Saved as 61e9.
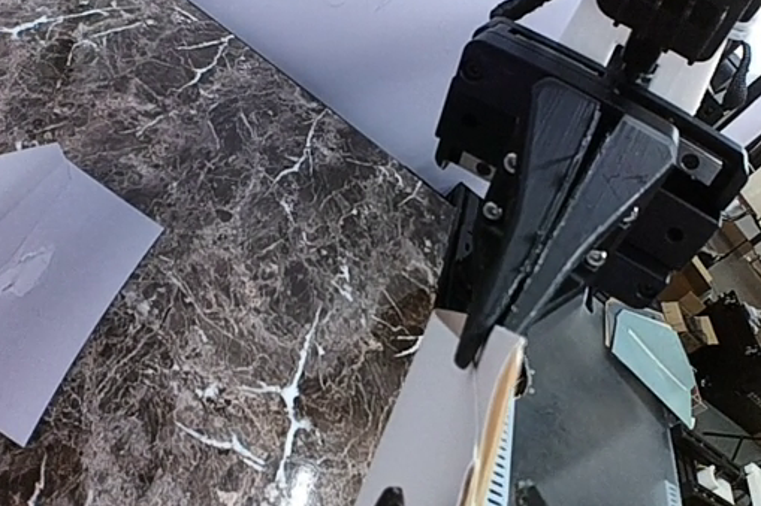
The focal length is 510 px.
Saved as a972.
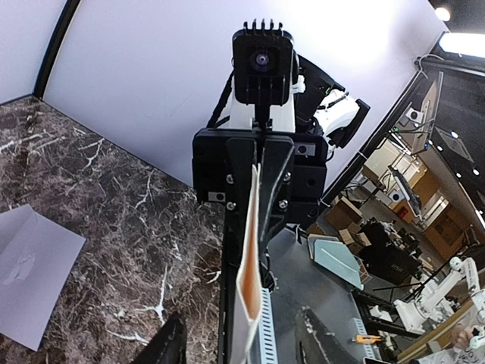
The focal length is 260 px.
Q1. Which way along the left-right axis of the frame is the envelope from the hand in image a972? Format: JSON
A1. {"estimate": "left"}

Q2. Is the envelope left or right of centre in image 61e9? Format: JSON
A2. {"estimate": "left"}

